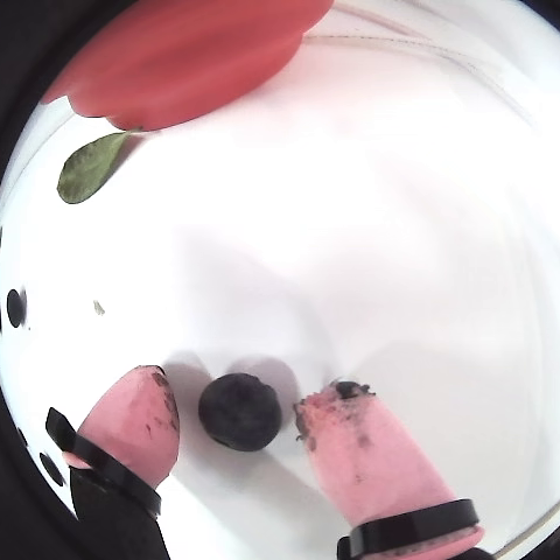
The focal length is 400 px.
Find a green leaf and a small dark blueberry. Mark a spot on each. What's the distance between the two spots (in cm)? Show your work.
Green leaf: at (88, 168), depth ≈ 12.6 cm
Small dark blueberry: at (15, 302), depth ≈ 12.9 cm
Gap across the image ≈ 4.8 cm
Depth gap = 12.9 - 12.6 = 0.3 cm
Straight-line distance = √(gap across the image² + depth gap²) = √(4.8² + 0.3²) = 4.8 cm
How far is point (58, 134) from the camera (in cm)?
12.9
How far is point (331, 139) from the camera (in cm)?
12.5
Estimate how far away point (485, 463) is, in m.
0.126
